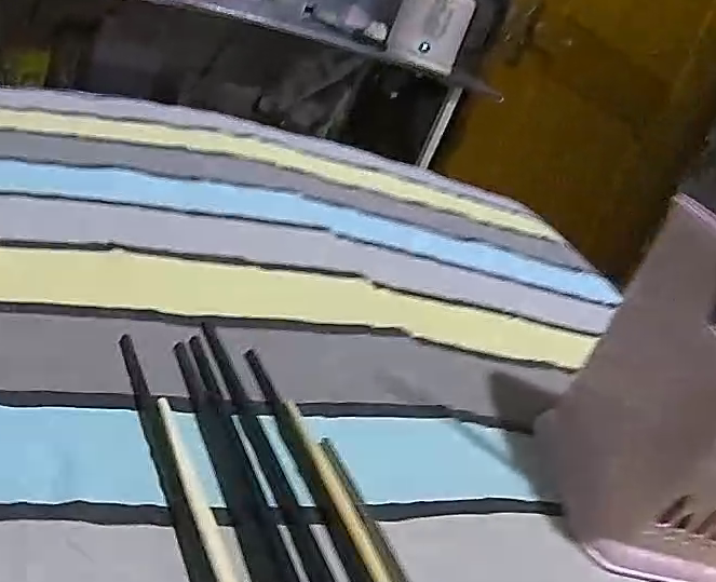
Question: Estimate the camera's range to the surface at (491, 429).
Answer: It's roughly 12.1 inches from the lens.

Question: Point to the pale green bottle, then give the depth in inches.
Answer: I can't spot any pale green bottle.

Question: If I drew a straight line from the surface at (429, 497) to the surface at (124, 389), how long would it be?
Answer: About 4.8 inches, straight-line.

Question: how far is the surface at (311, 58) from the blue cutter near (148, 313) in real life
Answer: No blue cutter in view, so I can't say.

